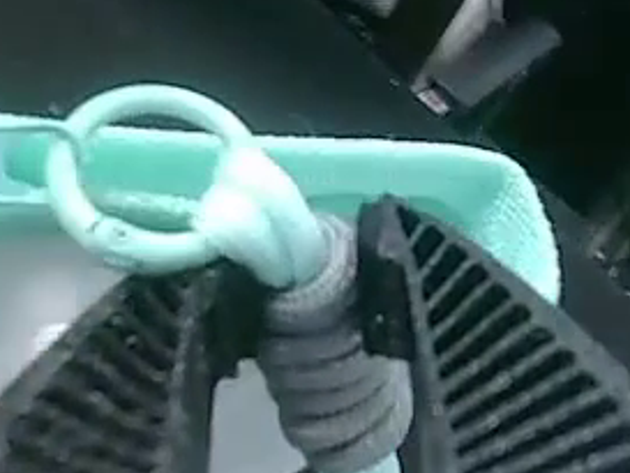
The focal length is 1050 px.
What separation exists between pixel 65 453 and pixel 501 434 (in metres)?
0.036

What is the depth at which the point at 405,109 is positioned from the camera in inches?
21.50

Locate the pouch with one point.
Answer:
(432, 183)

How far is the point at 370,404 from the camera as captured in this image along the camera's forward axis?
0.141 meters

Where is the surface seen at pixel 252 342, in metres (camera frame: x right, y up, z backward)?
(-0.007, -0.013, -0.131)

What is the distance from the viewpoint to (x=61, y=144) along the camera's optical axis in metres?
0.127

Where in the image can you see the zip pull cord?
[324,351]

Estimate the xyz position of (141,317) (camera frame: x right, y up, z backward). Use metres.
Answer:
(-0.018, -0.008, -0.114)

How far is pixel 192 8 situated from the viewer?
0.516 meters

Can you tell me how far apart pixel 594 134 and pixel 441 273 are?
204.0 centimetres

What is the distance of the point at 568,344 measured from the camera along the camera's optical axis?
0.101 m

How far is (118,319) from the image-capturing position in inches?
4.38

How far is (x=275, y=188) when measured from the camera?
0.121 metres

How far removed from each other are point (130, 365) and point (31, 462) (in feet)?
0.048

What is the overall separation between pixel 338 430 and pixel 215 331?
0.101 feet

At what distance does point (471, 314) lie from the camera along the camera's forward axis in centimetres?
11.1
